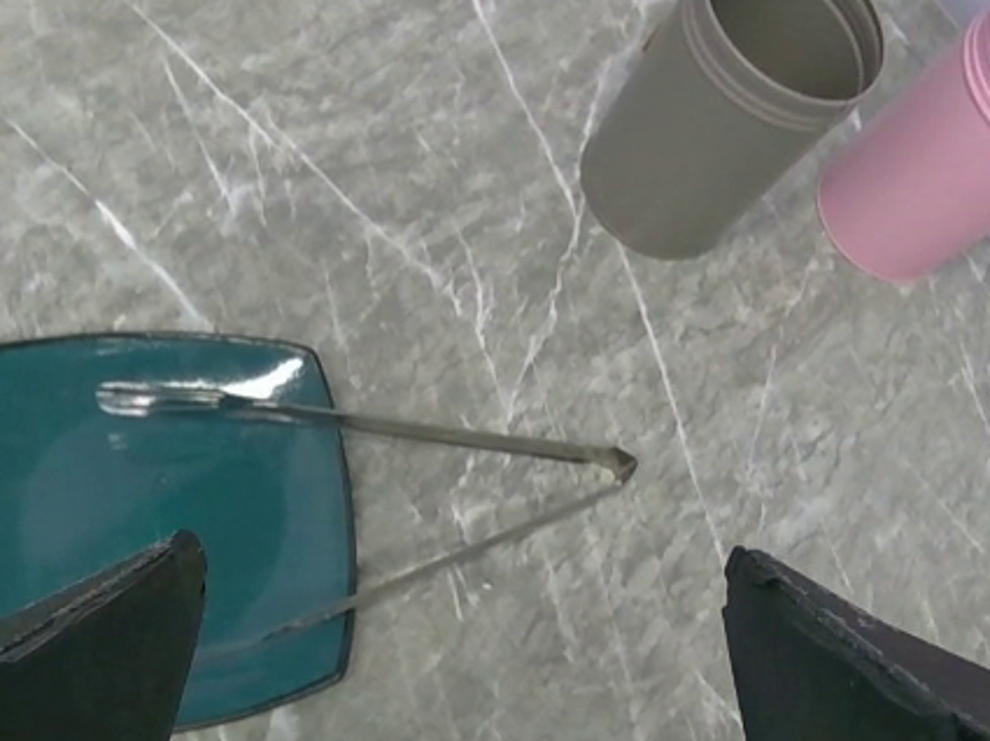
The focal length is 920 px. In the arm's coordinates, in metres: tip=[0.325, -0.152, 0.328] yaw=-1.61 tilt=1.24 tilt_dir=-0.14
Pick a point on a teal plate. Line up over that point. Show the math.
Teal plate: pixel (43, 485)
Going straight down, the gripper lands at: (303, 706)
Offset right in the image ≈ -0.127 m
Offset up in the image ≈ 0.090 m
Image right, in the arm's axes = (cos(yaw), sin(yaw)) = (cos(-1.61), sin(-1.61)) = (-0.039, -0.999)
Image up, in the arm's axes = (-sin(yaw), cos(yaw)) = (0.999, -0.039)
Move = offset right × image right + offset up × image up = -0.127 × (-0.039, -0.999) + 0.090 × (0.999, -0.039) = (0.095, 0.123) m
New position = tip + move = (0.325, -0.152) + (0.095, 0.123) = (0.420, -0.029) m
Length of the move = √(0.095² + 0.123²) = 0.155 m
Already lined up (within 0.02 m)? 0.155 ≥ 0.02, so no
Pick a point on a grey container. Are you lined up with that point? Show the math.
Grey container: pixel (669, 171)
Going straight down, the gripper lands at: (303, 706)
Offset right in the image ≈ 0.167 m
Offset up in the image ≈ 0.283 m
Image right, in the arm's axes = (cos(yaw), sin(yaw)) = (cos(-1.61), sin(-1.61)) = (-0.039, -0.999)
Image up, in the arm's axes = (-sin(yaw), cos(yaw)) = (0.999, -0.039)
Move = offset right × image right + offset up × image up = 0.167 × (-0.039, -0.999) + 0.283 × (0.999, -0.039) = (0.276, -0.178) m
New position = tip + move = (0.325, -0.152) + (0.276, -0.178) = (0.601, -0.330) m
Length of the move = √(0.276² + (-0.178)²) = 0.328 m
Lined up (within 0.02 m)? 0.328 ≥ 0.02, so no
